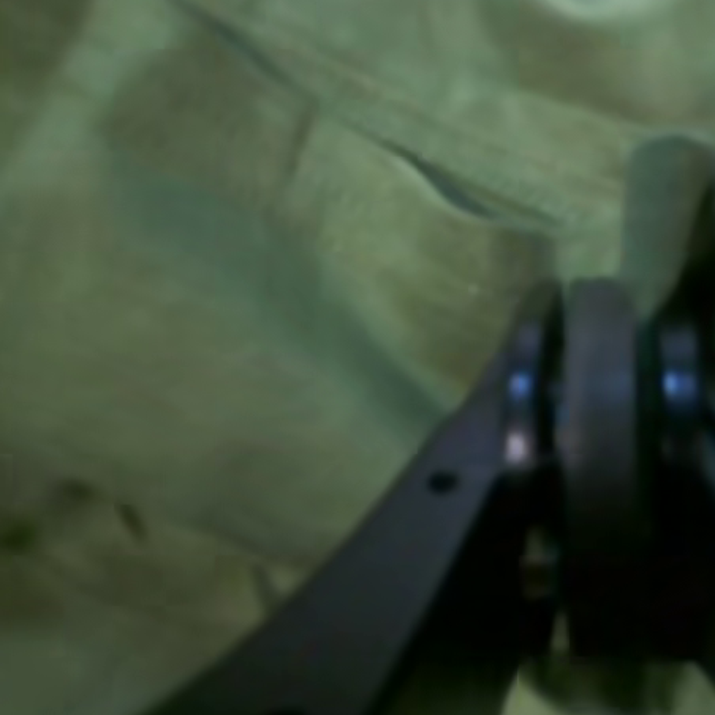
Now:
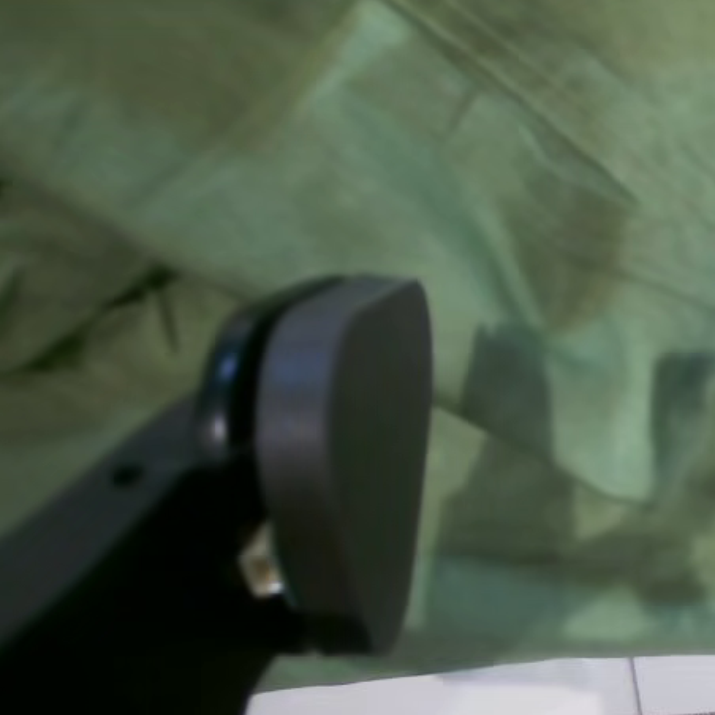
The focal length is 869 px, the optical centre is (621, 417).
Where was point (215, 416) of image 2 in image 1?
on the gripper
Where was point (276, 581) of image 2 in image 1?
on the gripper
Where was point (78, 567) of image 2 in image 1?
on the gripper
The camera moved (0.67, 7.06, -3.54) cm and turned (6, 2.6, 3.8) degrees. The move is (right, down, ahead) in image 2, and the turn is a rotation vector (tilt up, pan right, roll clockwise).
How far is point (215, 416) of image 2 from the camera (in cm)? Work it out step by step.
Match in image 1: it moves with the camera, so can't triangulate
Depth by eye: about 8.0 cm
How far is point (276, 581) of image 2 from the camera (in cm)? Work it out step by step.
Match in image 1: it moves with the camera, so can't triangulate
Depth by eye: about 8.7 cm
